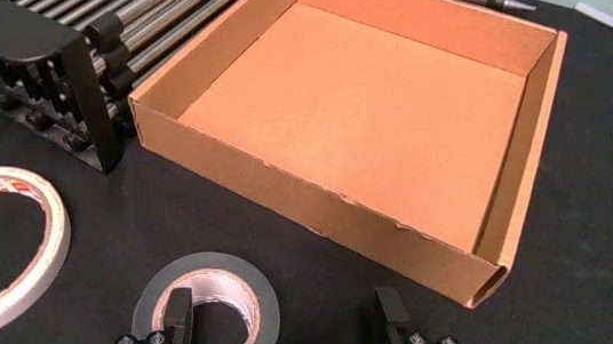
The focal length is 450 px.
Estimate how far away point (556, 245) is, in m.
0.234
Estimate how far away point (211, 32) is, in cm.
28.3
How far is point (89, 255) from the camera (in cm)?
22.4
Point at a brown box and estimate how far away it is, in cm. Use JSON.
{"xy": [375, 109], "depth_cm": 29.7}
